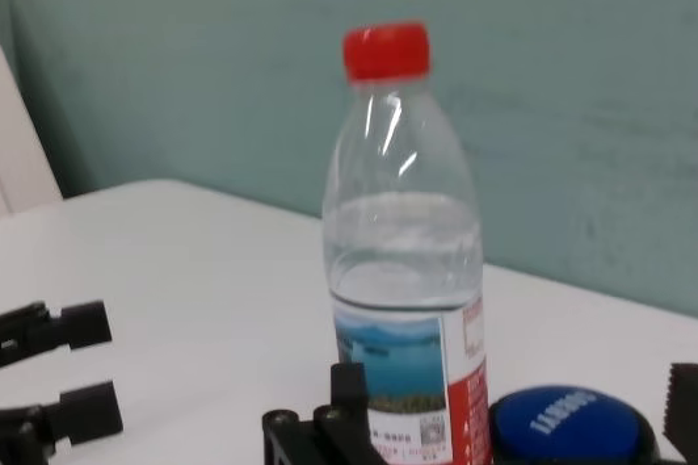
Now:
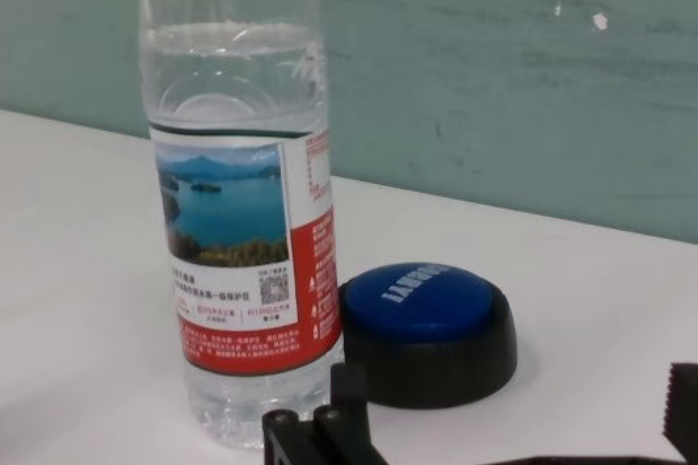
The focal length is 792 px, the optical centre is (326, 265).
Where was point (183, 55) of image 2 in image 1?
[361, 247]
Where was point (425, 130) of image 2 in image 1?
[576, 229]
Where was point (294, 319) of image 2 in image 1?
[450, 459]
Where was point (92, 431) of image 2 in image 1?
out of view
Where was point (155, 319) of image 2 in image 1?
hidden
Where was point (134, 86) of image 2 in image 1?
[301, 170]
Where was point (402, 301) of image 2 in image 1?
[550, 433]
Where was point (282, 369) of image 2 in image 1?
out of view
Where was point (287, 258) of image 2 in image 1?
[445, 408]
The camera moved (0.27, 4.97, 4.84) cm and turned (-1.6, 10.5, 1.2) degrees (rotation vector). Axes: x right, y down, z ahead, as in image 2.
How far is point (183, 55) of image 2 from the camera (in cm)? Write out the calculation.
Match in image 1: (361, 247)
Lens distortion: small
Without the rotation = (361, 247) rotated by (1.6, -10.5, -1.2) degrees = (214, 225)
Parallax in y = 225 - 55 = 170 px
Pixels from centre = 225 - 265 = -40 px
Depth = (focal length × move down - pixels from centre × move ahead) / parallax = (792 × 4.97 - (-40) × 4.84) / 170 = (3936.24 - (-193.6)) / 170 = 4129.84 / 170 = 24.3 cm
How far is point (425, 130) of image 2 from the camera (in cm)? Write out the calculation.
Match in image 1: (576, 229)
Lens distortion: small
Without the rotation = (576, 229) rotated by (1.6, -10.5, -1.2) degrees = (423, 205)
Parallax in y = 205 - 130 = 75 px
Pixels from centre = 205 - 265 = -60 px
Depth = (focal length × move down - pixels from centre × move ahead) / parallax = (792 × 4.97 - (-60) × 4.84) / 75 = (3936.24 - (-290.4)) / 75 = 4226.64 / 75 = 56.4 cm
